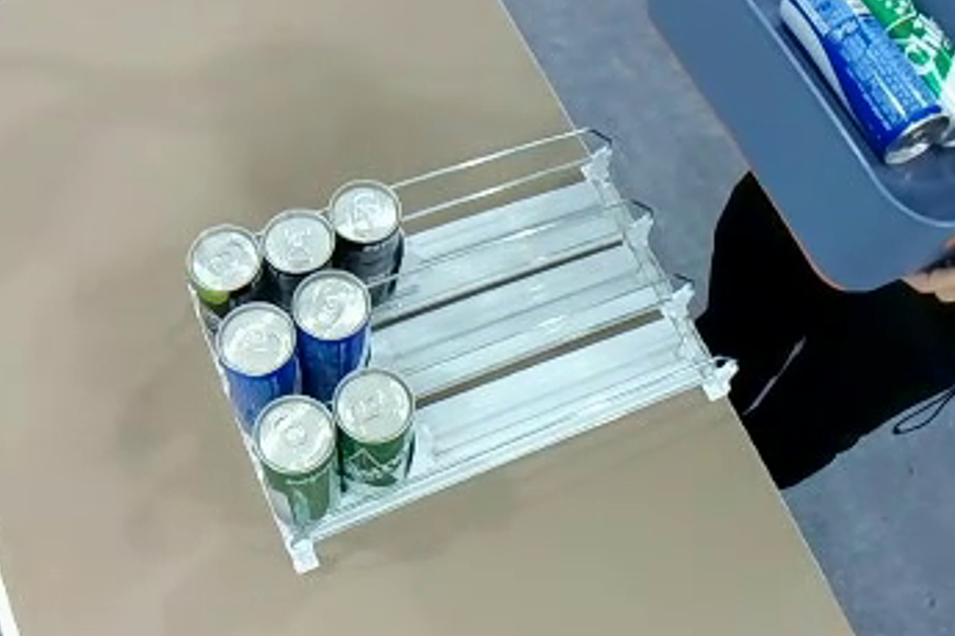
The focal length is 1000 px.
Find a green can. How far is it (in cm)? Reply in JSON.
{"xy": [292, 432], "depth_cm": 59.8}
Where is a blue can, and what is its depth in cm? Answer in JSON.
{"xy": [330, 308], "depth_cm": 63.4}
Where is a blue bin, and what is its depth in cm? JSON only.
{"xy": [870, 225], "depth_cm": 53.9}
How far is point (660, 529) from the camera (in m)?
0.774
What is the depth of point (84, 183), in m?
0.782
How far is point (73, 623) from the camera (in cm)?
65.4
